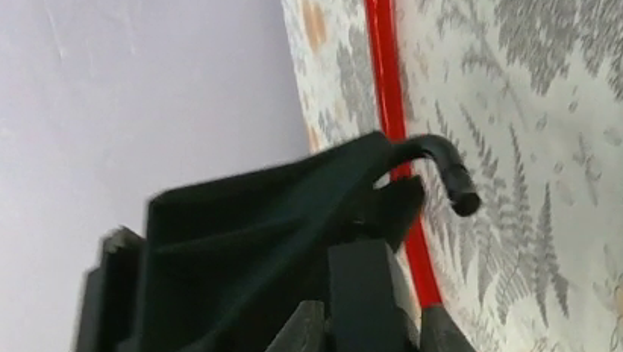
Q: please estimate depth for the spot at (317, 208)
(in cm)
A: Roughly 19.5 centimetres from the viewpoint.
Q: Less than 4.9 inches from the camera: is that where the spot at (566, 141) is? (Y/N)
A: N
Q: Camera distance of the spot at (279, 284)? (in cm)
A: Maybe 18.4 centimetres.
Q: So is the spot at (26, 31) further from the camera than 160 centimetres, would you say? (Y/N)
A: N
